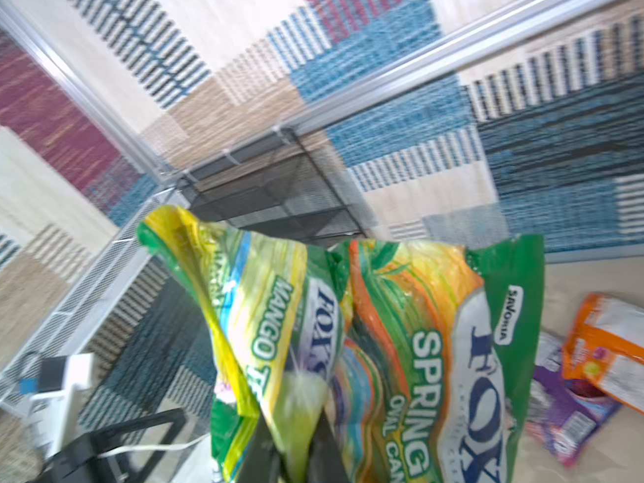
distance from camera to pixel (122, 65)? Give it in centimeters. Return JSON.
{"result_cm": 58.1}
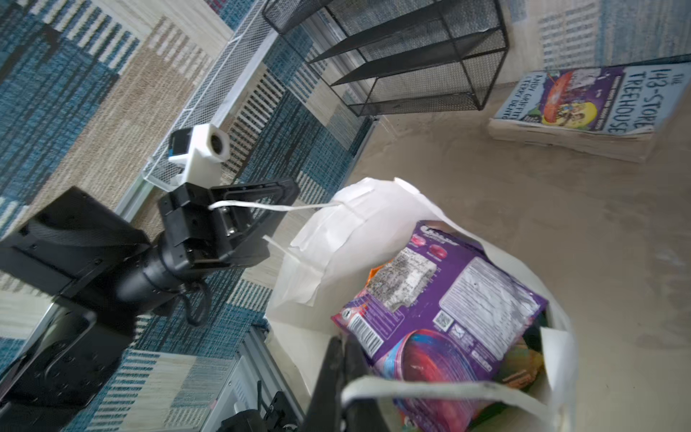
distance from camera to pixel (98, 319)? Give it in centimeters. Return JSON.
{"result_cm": 20.7}
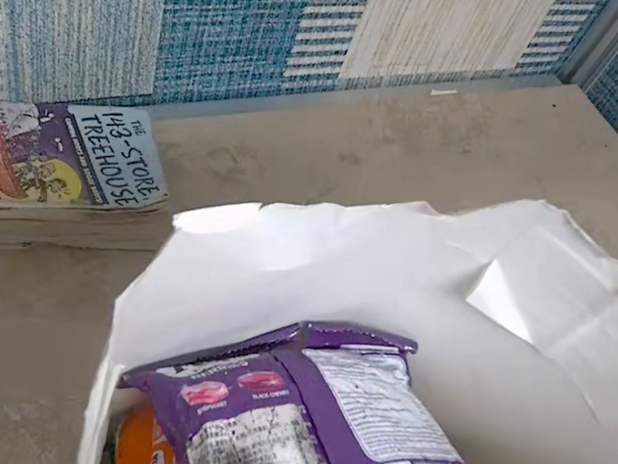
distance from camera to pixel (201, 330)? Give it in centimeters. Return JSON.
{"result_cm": 23.7}
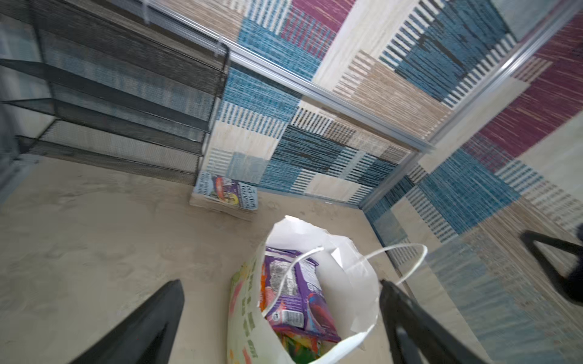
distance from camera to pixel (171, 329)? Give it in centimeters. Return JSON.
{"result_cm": 8.3}
